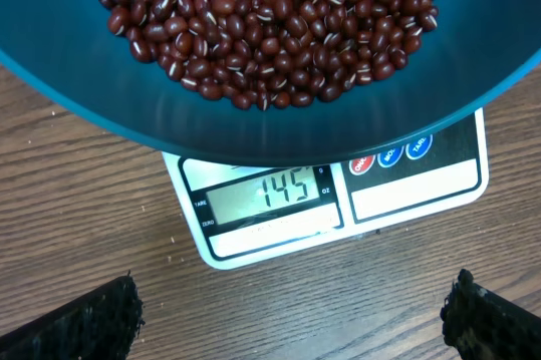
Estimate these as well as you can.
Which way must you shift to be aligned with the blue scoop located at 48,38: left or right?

I'd say left.

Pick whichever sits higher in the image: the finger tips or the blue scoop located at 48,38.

In the image, the blue scoop located at 48,38 appears higher than the finger tips.

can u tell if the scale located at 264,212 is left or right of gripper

My answer: left.

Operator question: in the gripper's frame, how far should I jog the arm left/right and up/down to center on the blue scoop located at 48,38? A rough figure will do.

It's 2 in to the left and 3 in up.

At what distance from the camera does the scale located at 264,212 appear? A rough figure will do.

Roughly 6 in.

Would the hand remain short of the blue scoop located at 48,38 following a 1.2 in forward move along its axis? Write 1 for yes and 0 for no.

0

